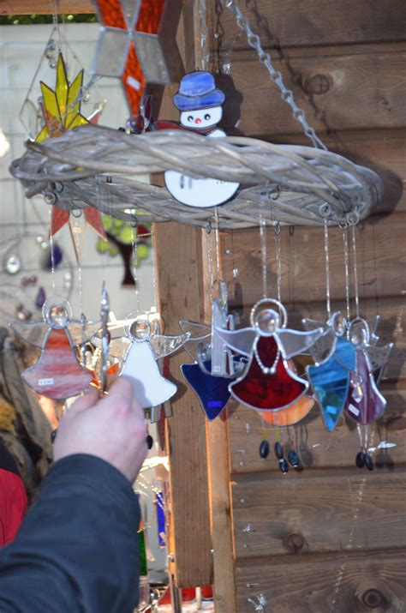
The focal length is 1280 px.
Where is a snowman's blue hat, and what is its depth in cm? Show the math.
Location: (198, 92)
Endpoints: (173, 97), (220, 89)
Size in the image = √((220 - 173)² + (97 - 89)²) = 48 px
Physical size ≈ 5.3 cm
Distance from the camera = focal length × physical size / size in the image = 1280 × 5.3 / 48 = 141.3 cm
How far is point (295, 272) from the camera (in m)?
1.751
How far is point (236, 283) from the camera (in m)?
1.752
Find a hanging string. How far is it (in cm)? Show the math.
Location: (327, 270)
Endpoints: (325, 219), (329, 318)
Size in the image = √((329 - 325)² + (318 - 219)²) = 99 px
Physical size ≈ 12.1 cm
Distance from the camera = focal length × physical size / size in the image = 1280 × 12.1 / 99 = 156.4 cm
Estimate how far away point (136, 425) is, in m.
1.129
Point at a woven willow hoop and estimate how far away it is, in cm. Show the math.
Location: (198, 156)
Endpoints: (13, 164), (380, 192)
Size in the image = √((380 - 13)² + (192 - 164)²) = 368 px
Physical size ≈ 38.8 cm
Distance from the camera = focal length × physical size / size in the image = 1280 × 38.8 / 368 = 135.0 cm
